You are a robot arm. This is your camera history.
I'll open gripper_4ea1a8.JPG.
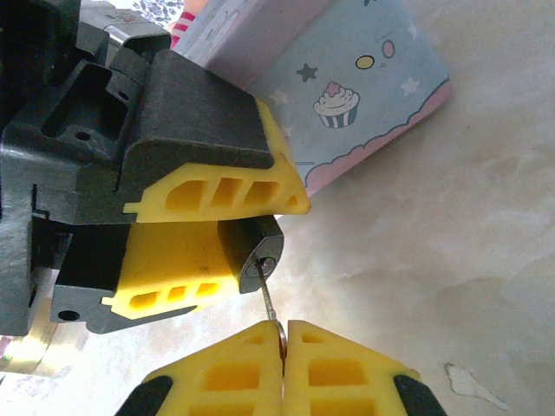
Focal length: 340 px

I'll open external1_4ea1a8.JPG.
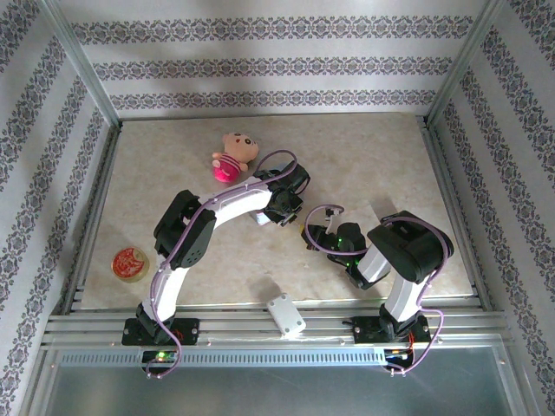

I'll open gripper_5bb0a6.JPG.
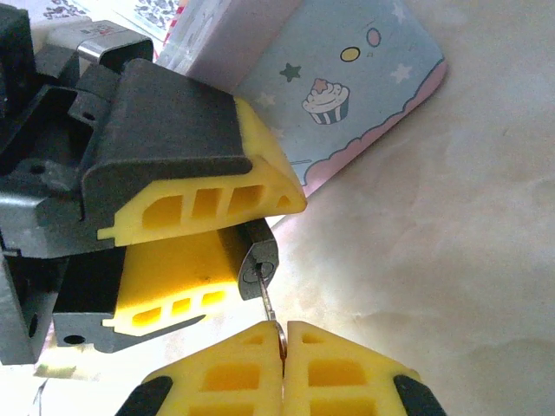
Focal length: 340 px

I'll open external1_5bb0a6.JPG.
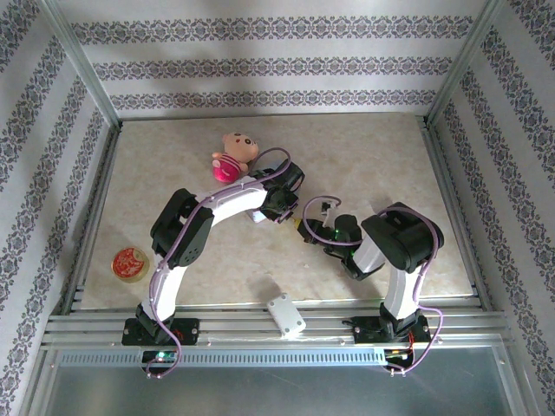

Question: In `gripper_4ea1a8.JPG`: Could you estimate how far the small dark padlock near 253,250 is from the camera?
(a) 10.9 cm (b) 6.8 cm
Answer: (a)

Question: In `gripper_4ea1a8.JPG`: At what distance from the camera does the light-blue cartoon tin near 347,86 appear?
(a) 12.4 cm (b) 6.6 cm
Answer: (a)

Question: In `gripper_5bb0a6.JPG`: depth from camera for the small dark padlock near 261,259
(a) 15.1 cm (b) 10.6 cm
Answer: (b)

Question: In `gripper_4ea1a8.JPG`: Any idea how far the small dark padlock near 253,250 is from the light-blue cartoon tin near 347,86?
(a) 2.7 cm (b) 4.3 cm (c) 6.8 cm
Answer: (c)

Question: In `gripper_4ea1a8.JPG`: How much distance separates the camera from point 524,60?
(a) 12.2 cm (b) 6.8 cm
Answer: (a)

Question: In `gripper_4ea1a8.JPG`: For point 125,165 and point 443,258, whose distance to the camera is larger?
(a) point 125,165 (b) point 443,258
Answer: (b)

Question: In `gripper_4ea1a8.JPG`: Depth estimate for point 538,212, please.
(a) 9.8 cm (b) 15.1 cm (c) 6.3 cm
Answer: (a)

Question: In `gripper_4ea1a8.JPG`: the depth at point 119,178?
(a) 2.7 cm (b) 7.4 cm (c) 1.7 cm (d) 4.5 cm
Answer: (b)

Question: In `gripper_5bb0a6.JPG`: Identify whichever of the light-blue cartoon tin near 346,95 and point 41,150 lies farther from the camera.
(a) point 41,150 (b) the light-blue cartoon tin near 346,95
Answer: (b)

